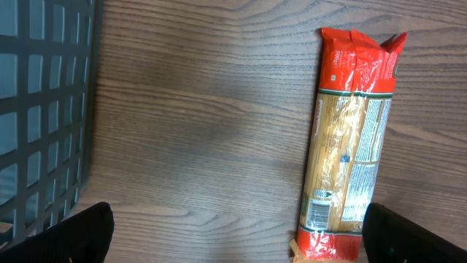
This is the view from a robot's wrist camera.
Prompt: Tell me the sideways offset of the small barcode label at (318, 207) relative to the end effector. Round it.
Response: Right 11 cm.

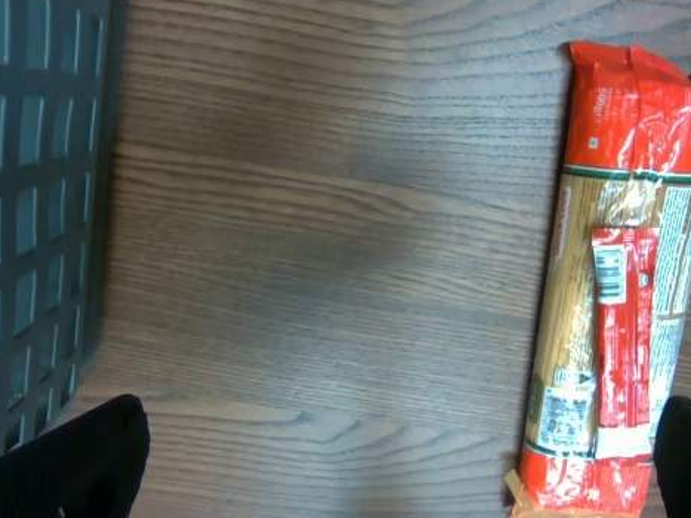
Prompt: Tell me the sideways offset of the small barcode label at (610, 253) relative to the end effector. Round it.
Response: Right 12 cm.

